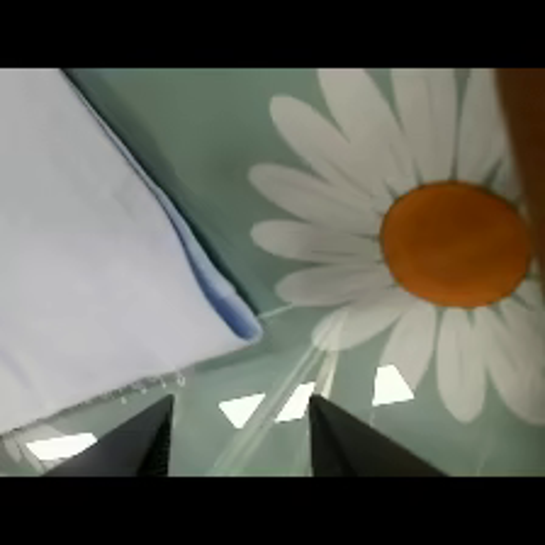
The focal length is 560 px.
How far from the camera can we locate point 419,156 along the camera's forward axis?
0.149 m

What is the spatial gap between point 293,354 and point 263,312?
20mm

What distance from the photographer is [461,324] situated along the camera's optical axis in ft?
0.566

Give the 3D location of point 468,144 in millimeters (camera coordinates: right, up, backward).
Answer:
(58, 40, -141)

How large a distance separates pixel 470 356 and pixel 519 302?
26mm

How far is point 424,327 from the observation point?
0.590 feet

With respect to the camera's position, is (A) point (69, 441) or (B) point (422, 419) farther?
(A) point (69, 441)

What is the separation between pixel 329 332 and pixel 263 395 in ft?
0.175

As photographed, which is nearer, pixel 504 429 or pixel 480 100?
pixel 480 100

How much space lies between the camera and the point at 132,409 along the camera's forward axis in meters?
0.302

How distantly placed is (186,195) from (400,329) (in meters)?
0.086

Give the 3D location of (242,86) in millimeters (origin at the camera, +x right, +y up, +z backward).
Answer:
(2, 63, -161)

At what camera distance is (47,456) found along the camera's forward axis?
398 millimetres

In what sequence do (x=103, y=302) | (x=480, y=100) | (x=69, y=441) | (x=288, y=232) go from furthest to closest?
(x=69, y=441)
(x=103, y=302)
(x=288, y=232)
(x=480, y=100)

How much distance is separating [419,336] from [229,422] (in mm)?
112

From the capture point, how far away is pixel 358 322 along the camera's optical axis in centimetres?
19.2

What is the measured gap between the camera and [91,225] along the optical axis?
0.229 m

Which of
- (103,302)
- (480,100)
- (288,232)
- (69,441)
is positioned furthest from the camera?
(69,441)

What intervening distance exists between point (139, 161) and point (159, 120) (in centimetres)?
2.0

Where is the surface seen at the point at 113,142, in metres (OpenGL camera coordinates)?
(-0.044, 0.057, -0.197)

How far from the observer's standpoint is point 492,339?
0.559ft

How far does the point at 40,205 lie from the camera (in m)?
0.237

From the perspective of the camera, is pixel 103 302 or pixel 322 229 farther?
pixel 103 302
